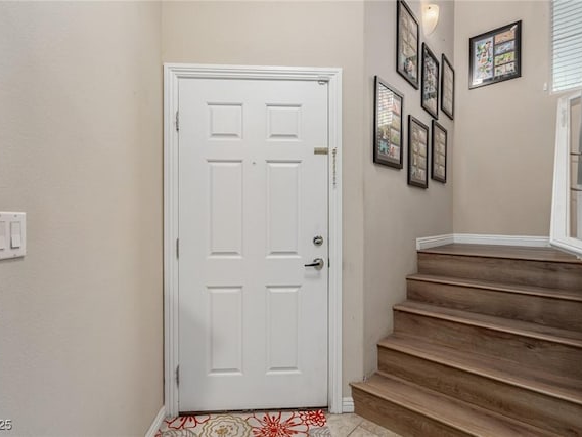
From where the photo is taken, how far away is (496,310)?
6.91 ft

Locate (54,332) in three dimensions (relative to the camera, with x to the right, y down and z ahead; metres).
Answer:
(-0.75, 0.36, 0.97)

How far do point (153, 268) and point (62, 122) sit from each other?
947 millimetres

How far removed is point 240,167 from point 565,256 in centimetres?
247

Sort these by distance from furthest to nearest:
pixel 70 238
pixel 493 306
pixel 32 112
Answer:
pixel 493 306 > pixel 70 238 > pixel 32 112

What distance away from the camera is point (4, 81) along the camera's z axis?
77 cm

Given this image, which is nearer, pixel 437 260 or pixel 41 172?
pixel 41 172

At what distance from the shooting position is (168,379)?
1845mm

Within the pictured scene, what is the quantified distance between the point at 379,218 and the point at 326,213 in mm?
440

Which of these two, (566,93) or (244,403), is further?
(566,93)

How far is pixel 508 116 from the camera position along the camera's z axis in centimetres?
336

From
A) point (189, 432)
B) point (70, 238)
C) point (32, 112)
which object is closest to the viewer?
point (32, 112)

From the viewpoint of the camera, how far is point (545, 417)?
61.4 inches

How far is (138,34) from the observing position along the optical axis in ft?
5.09

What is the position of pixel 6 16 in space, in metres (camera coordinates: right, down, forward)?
(-0.73, -0.51, 0.78)

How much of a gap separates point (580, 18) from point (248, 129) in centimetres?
341

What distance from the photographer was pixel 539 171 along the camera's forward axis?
10.6ft

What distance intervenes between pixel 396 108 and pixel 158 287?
203cm

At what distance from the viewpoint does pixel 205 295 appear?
6.17 ft

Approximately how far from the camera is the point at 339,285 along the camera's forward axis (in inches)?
76.7

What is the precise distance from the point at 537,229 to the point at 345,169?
2531 millimetres

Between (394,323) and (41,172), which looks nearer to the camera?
(41,172)

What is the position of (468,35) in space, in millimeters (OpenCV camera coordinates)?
(1992, -2055, 3581)
